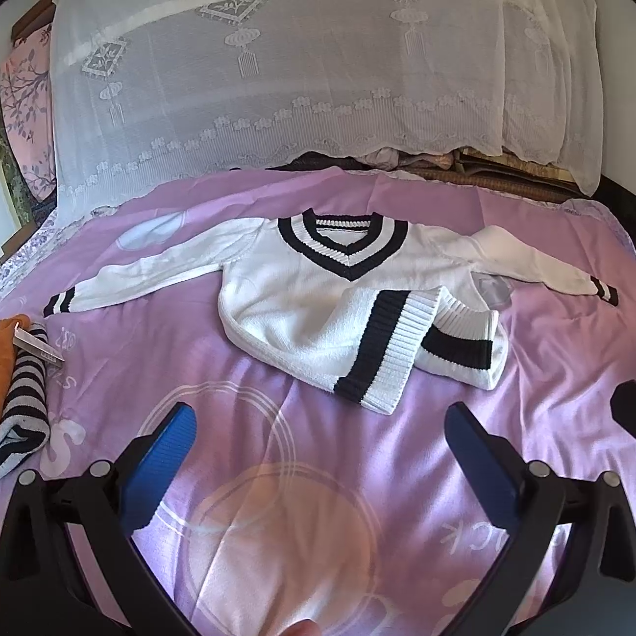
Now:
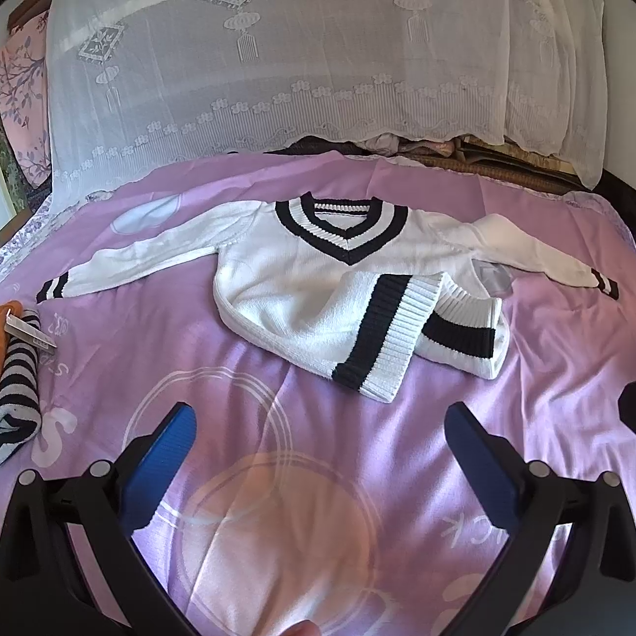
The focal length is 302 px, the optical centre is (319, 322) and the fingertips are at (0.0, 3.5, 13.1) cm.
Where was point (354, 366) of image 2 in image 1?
[355, 379]
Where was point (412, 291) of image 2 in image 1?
[411, 306]
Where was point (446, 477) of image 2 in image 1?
[445, 485]
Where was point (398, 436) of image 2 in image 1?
[398, 447]
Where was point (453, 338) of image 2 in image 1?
[452, 350]
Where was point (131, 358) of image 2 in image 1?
[138, 373]
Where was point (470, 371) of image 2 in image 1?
[469, 382]
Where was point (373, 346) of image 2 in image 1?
[373, 360]
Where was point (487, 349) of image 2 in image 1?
[485, 361]
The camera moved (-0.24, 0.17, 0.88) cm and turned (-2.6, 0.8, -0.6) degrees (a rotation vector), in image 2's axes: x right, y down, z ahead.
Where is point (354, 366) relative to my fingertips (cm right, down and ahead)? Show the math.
Match in image 1: (355, 379)
Lens distortion: small
Corrected for the turn = (355, 379) rotated by (2.6, -0.8, 0.6) degrees = (350, 365)
Disparity in x = 350 - 354 = -4 px, too small to triangulate
Depth by eye ≈ 25.1 cm
Right of the camera = (x - centre x) · depth / focal length = (354 - 319) · 25.1 / 302 = 2.9 cm
Down from the camera = (y - centre y) · depth / focal length = (366 - 322) · 25.1 / 302 = 3.7 cm
Offset = (right, down, depth) - fingertips = (2.9, 3.7, 25.1) - (0.0, 3.5, 13.1) = (2.9, 0.2, 12.0) cm
Between the fingers? no
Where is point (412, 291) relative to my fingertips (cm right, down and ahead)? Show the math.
Match in image 1: (411, 306)
Lens distortion: small
Corrected for the turn = (411, 306) rotated by (2.6, -0.8, 0.6) degrees = (407, 293)
Disparity in x = 407 - 412 = -5 px, too small to triangulate
Depth by eye ≈ 24.8 cm
Right of the camera ≈ 7.9 cm
Down from the camera ≈ -2.7 cm
Offset = (right, down, depth) - fingertips = (7.9, -2.7, 24.8) - (0.0, 3.5, 13.1) = (7.9, -6.2, 11.7) cm
Between the fingers? no
